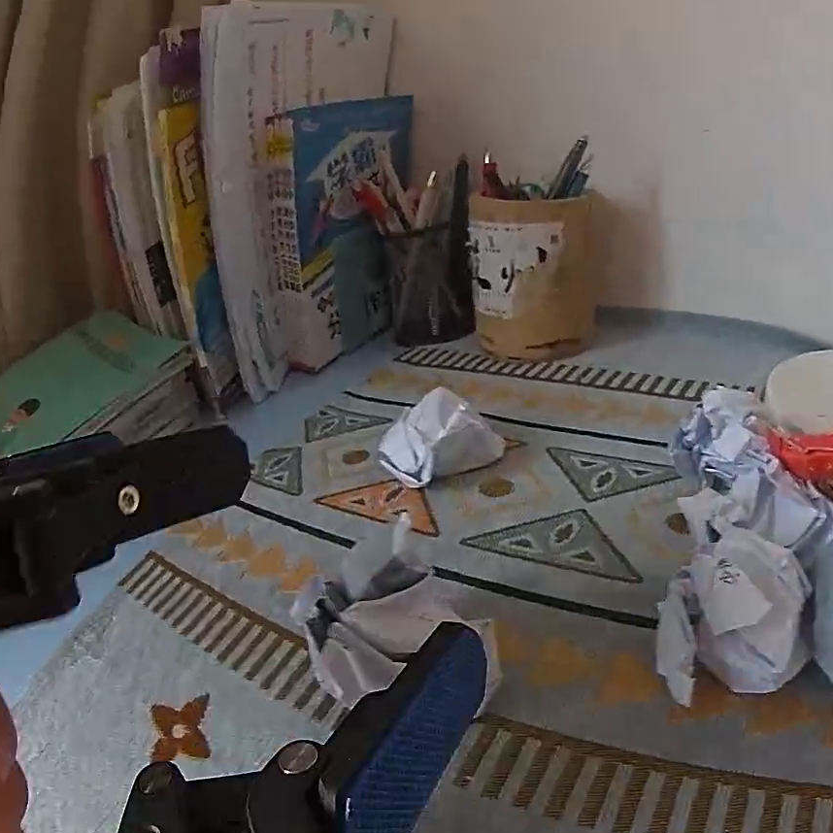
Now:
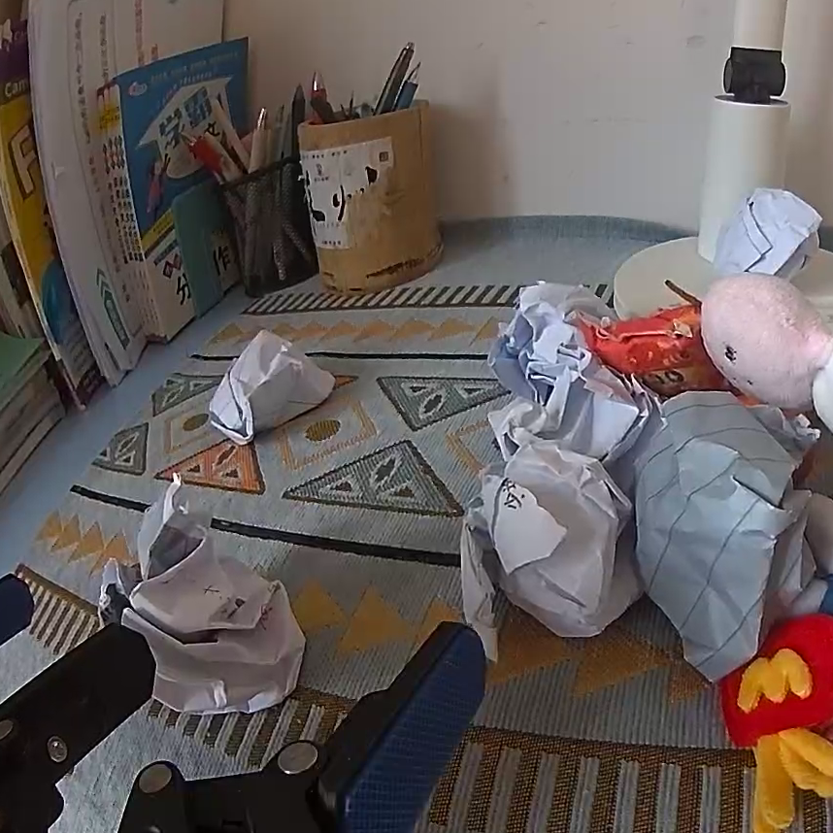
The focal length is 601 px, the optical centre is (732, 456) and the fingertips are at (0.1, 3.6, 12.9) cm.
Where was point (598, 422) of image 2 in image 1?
[778, 517]
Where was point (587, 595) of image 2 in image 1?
[779, 658]
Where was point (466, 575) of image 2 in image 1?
[669, 633]
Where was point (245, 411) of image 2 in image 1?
[423, 458]
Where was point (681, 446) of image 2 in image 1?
out of view
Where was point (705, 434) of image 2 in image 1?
out of view
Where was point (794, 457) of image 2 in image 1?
out of view
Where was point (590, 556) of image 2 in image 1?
[784, 627]
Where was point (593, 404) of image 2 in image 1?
[774, 501]
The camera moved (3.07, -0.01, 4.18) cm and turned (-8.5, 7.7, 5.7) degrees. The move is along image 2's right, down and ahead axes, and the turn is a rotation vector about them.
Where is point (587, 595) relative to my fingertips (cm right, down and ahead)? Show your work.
Same point in image 1: (779, 658)
Lens distortion: small
With the camera's turn undone = (779, 658) rotated by (8.5, -7.7, -5.7) degrees = (713, 561)
Disparity in x = 713 - 587 = 126 px
Pixels from centre = 713 - 732 = -19 px
Depth = (focal length * move right - pixels from centre * move ahead) / disparity = (601 * 3.07 - (-19) * 4.18) / 126 = (1845.07 - (-79.42)) / 126 = 1924.49 / 126 = 15.3 cm
Right of the camera: about -3.8 cm
Down from the camera: about 3.7 cm
Offset = (right, down, depth) - fingertips = (-3.8, 3.7, 15.3) - (0.1, 3.6, 12.9) = (-3.9, 0.1, 2.4) cm
Would closing now pinch that exact spot? no
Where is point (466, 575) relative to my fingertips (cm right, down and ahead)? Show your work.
Same point in image 1: (669, 633)
Lens distortion: too large to triangulate
Depth by eye: about 14.4 cm
Right of the camera: about -7.0 cm
Down from the camera: about 3.1 cm
Offset = (right, down, depth) - fingertips = (-7.0, 3.1, 14.4) - (0.1, 3.6, 12.9) = (-7.1, -0.5, 1.5) cm
Would closing now pinch that exact spot? no
